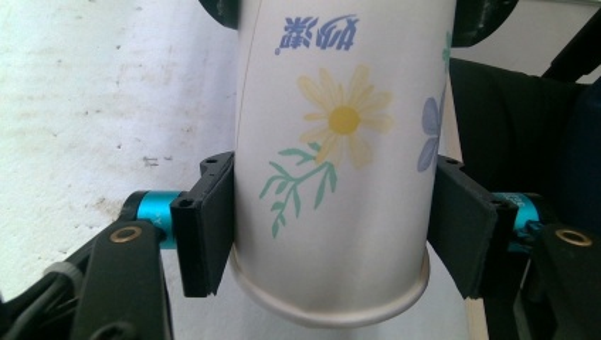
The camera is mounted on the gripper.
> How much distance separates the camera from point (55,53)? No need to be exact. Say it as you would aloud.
One hundred ninety millimetres
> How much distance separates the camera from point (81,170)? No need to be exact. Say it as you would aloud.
One hundred sixty-five millimetres
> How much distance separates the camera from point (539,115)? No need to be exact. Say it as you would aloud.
Two hundred eighty-six millimetres
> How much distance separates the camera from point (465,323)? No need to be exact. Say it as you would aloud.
One hundred forty-three millimetres
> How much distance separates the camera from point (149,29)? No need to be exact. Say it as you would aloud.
One hundred ninety-seven millimetres
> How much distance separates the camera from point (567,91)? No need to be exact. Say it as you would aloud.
Two hundred ninety-four millimetres
